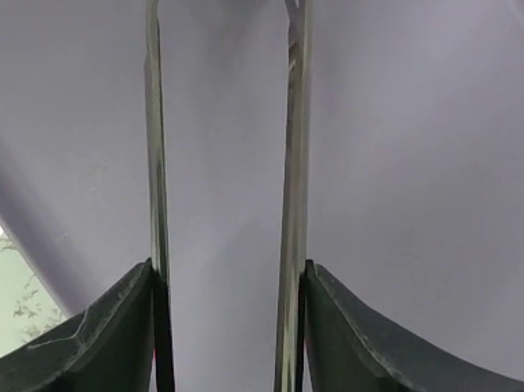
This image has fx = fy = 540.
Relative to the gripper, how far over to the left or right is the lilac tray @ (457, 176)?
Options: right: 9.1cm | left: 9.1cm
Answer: right: 9.1cm
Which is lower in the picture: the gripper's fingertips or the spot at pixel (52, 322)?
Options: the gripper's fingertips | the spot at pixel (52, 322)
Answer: the spot at pixel (52, 322)
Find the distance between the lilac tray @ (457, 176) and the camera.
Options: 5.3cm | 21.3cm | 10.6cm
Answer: 21.3cm
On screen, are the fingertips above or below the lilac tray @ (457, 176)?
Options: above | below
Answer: below
